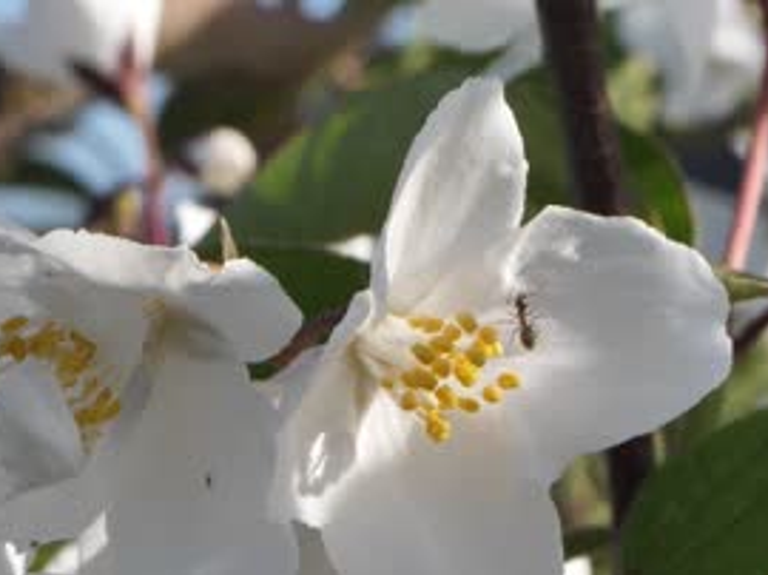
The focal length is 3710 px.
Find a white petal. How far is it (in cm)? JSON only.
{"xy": [197, 513], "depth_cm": 23.9}
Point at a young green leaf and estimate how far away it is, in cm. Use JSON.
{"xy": [752, 499], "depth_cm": 25.1}
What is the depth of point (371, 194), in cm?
27.5
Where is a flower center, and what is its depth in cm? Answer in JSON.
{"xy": [439, 368], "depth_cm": 24.5}
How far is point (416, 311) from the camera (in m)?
0.25
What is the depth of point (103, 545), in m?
0.24
